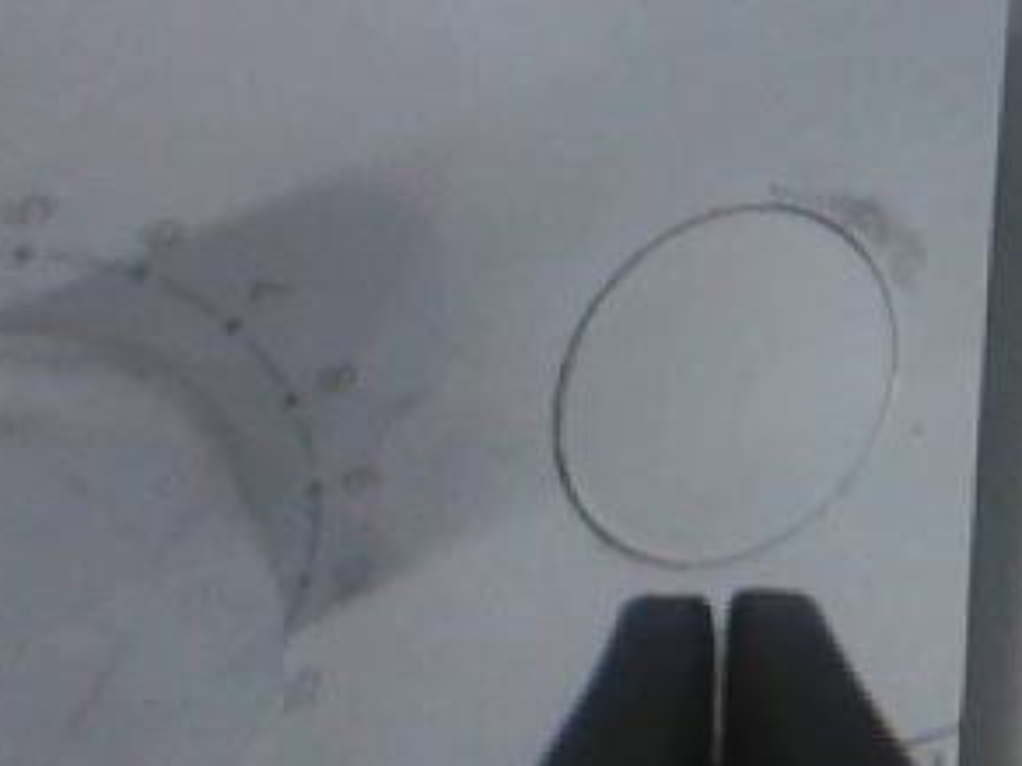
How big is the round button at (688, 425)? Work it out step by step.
True size ≈ 3.6 cm
Edge pixels: (587, 527), (869, 245)
Size in pixels = √((869 - 587)² + (527 - 245)²) = 399 px
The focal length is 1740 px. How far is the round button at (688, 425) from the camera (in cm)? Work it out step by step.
Distance from the camera = focal length × true size / size in pixels = 1740 × 3.6 / 399 = 15.7 cm
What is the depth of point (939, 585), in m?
0.179
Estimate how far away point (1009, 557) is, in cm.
20.5
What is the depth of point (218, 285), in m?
0.135
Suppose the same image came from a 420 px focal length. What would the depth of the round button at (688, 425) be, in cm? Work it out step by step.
Distance from the camera = focal length × true size / size in pixels = 420 × 3.6 / 399 = 3.8 cm
